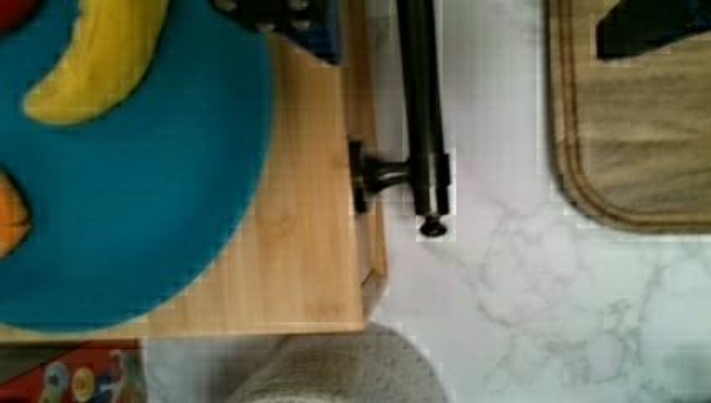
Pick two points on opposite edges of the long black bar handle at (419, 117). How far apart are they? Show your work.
Real size ≈ 2.0 cm
Edge pixels: (407, 119), (442, 115)
Size in pixels = √((442 − 407)² + (119 − 115)²) = 35 px
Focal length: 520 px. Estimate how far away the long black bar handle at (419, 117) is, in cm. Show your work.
Depth = focal length × real size ÷ size in pixels = 520 × 2.0 ÷ 35 = 29.7 cm
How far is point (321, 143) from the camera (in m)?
0.266
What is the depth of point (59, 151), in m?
0.286
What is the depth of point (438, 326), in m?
0.394
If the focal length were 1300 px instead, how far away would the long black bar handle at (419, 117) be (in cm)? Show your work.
Depth = focal length × real size ÷ size in pixels = 1300 × 2.0 ÷ 35 = 74.3 cm
